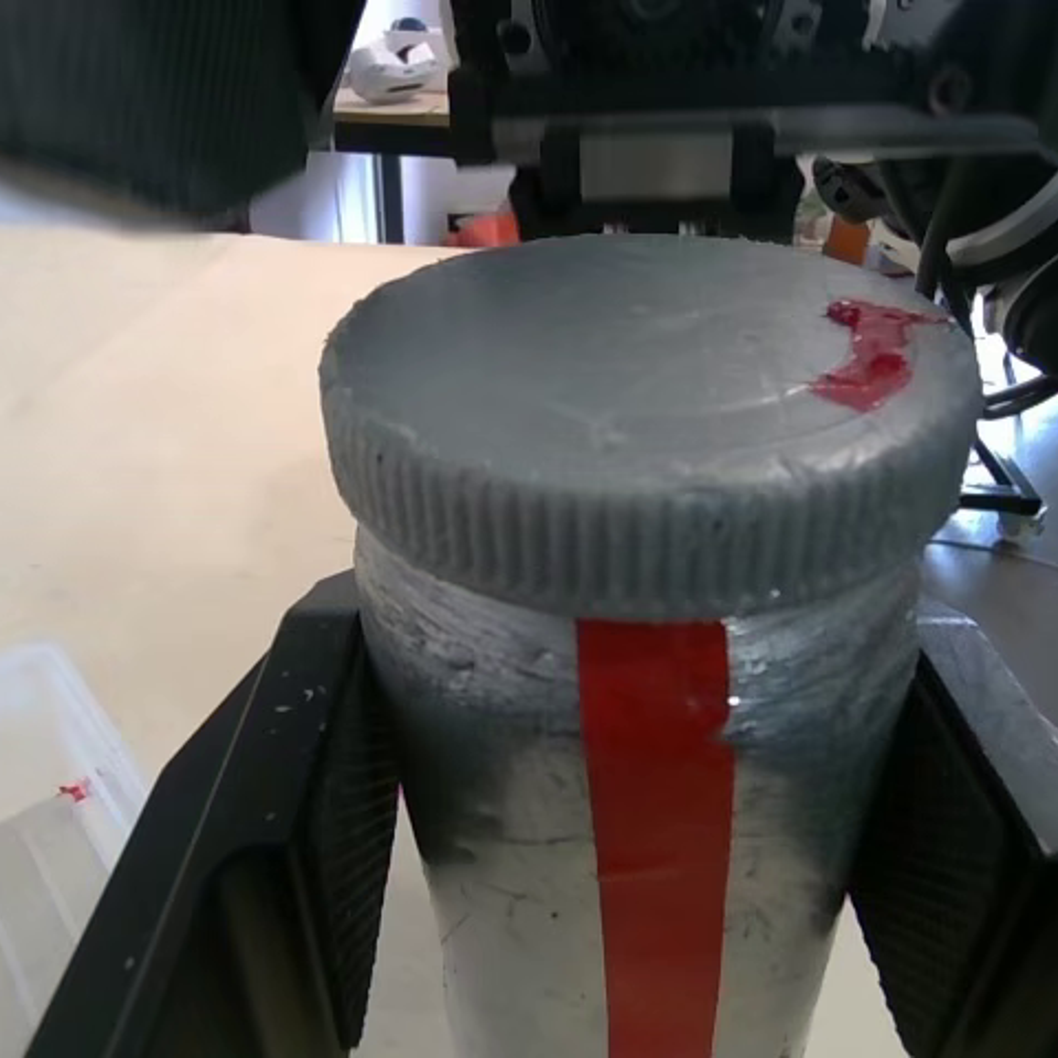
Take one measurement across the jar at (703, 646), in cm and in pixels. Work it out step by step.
True span ≈ 4.3 cm
Edges: (369, 646), (915, 646)
Span in pixels = 915 - 369 = 546 px
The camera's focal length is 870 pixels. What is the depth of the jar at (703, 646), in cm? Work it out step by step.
Distance = focal length × true span / span in pixels = 870 × 4.3 / 546 = 6.9 cm
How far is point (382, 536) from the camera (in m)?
0.061
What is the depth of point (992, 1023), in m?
0.063
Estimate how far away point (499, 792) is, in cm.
6.6
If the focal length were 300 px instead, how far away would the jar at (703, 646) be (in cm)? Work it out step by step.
Distance = focal length × true span / span in pixels = 300 × 4.3 / 546 = 2.4 cm
